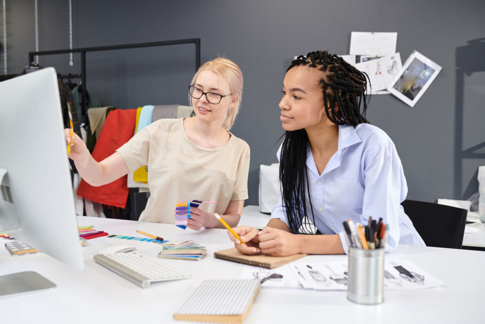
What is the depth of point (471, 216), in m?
2.183
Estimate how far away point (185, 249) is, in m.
1.006
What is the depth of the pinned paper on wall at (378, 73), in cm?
246.5
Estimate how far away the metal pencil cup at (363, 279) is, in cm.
69.2
